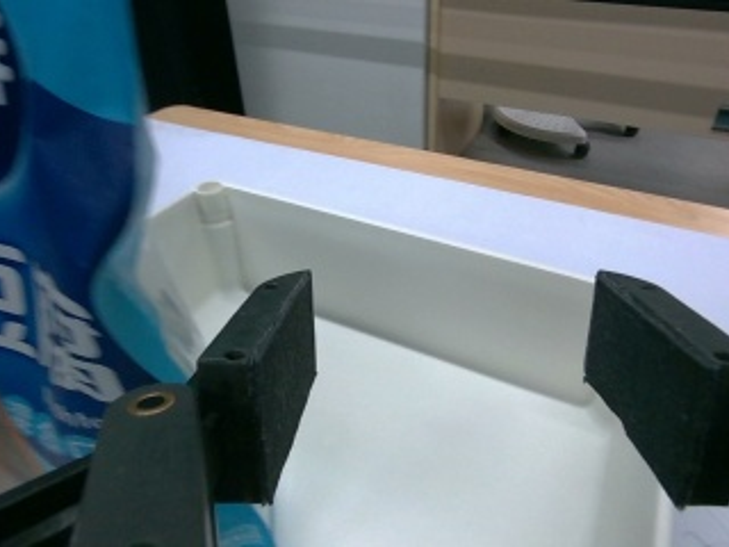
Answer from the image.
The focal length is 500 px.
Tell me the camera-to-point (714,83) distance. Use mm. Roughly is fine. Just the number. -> 1156
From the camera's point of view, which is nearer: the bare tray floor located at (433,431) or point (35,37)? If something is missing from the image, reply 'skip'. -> point (35,37)
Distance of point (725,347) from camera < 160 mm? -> yes
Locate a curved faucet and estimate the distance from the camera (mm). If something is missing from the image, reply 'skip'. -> skip
